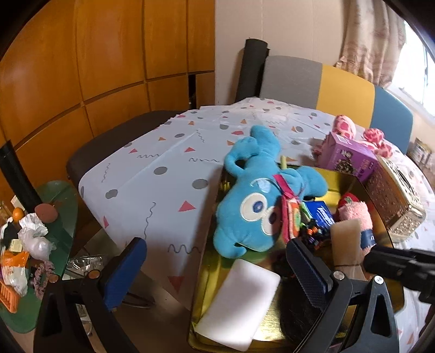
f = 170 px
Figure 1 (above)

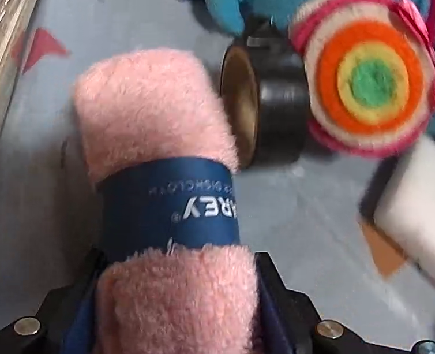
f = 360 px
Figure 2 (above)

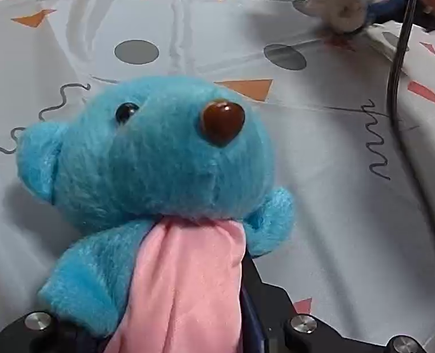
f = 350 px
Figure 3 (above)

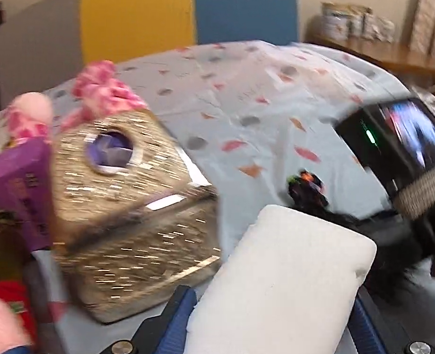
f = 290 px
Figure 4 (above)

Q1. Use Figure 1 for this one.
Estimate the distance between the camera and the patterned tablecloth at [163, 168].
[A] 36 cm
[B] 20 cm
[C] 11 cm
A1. [A]

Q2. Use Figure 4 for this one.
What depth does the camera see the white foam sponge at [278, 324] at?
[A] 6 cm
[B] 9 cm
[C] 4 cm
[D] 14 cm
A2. [B]

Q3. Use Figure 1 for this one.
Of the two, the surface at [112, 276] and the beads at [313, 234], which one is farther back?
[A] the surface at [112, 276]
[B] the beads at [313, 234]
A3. [B]

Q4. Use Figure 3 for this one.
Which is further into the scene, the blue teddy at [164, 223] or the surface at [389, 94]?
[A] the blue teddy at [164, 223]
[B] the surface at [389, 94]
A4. [B]

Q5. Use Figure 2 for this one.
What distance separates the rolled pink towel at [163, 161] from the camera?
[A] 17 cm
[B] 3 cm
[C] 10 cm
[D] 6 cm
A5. [C]

